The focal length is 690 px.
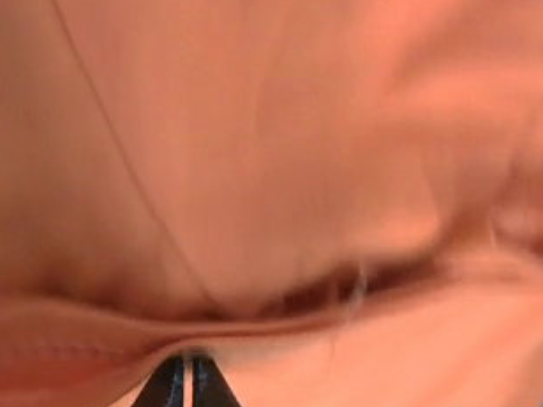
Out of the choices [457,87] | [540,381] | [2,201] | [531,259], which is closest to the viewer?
[2,201]

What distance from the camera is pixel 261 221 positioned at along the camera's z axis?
5.82 inches

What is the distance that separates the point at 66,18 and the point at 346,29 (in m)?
0.050

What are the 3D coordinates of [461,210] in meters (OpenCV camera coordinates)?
(0.044, 0.002, 0.168)

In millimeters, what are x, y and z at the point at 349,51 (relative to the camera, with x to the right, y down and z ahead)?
(14, -28, 133)

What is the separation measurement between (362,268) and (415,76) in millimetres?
47

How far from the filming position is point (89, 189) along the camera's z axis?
0.126m

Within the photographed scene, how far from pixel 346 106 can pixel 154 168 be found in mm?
40

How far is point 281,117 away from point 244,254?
33 millimetres

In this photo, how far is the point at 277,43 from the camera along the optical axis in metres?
0.125

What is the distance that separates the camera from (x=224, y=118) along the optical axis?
0.129 metres

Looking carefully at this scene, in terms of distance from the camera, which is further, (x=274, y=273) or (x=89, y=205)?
(x=274, y=273)

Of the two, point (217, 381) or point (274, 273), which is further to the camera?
point (274, 273)

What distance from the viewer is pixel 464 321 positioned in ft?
0.635

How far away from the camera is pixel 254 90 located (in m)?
0.129

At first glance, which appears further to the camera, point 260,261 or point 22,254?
point 260,261

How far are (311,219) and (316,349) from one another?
0.130 ft

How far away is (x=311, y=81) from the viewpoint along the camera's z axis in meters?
0.133

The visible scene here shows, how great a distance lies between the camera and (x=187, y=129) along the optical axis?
127 mm

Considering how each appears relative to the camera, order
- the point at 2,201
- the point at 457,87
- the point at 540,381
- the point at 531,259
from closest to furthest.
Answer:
1. the point at 2,201
2. the point at 457,87
3. the point at 531,259
4. the point at 540,381

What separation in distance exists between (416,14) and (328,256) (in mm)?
55

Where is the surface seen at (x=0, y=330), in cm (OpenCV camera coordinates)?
(-5.4, 2.5, 13.0)

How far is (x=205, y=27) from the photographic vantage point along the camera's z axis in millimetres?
117
